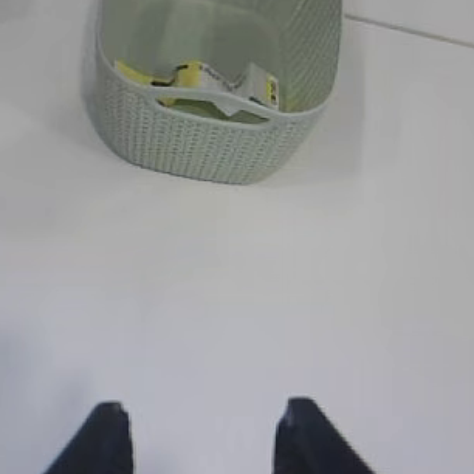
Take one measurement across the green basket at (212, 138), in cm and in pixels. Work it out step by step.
True size ~ 16.1 cm
Opposite edges: (92, 52), (338, 52)
Size in the image = 338 - 92 = 246 px
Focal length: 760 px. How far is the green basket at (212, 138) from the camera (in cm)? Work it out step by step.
Depth = focal length * true size / size in the image = 760 * 16.1 / 246 = 49.7 cm
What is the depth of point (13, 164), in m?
0.502
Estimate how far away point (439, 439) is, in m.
0.459
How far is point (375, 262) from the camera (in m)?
0.515
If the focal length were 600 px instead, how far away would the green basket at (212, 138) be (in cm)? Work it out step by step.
Depth = focal length * true size / size in the image = 600 * 16.1 / 246 = 39.3 cm
